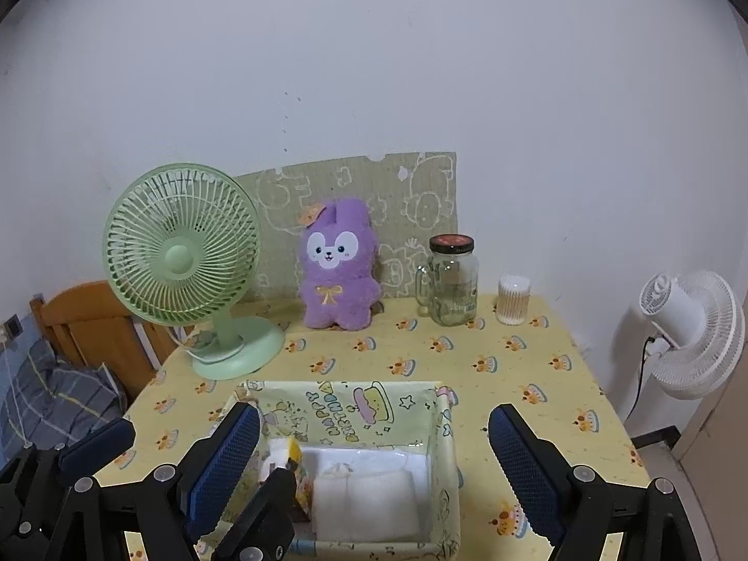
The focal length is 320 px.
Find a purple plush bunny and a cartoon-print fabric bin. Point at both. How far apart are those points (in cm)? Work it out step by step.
Purple plush bunny: pixel (339, 289), depth: about 51.7 cm
Cartoon-print fabric bin: pixel (354, 415), depth: about 28.9 cm
Difference in the image plane: about 14.3 cm
Depth difference = 51.7 - 28.9 = 22.8 cm
Straight-line distance = sqrt(difference in the image plane^2 + depth difference^2) = sqrt(14.3^2 + 22.8^2) = 26.9 cm
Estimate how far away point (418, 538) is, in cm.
21.0
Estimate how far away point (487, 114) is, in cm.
44.9
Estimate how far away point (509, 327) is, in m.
0.506
